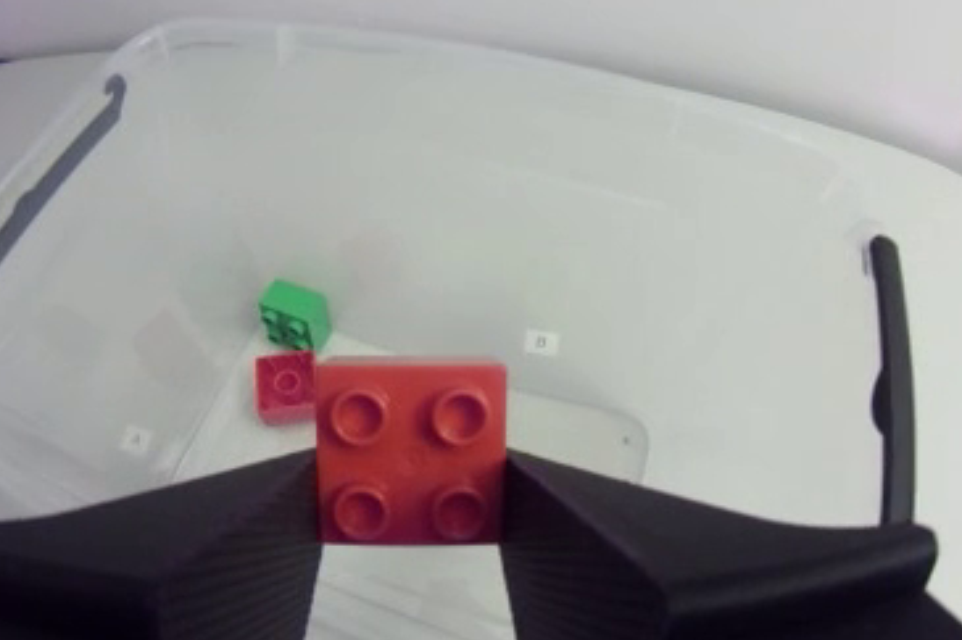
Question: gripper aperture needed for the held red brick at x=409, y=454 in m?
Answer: 0.031 m.

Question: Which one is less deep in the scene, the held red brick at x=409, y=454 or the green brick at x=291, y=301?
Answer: The held red brick.

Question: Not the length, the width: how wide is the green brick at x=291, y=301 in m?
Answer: 0.038 m.

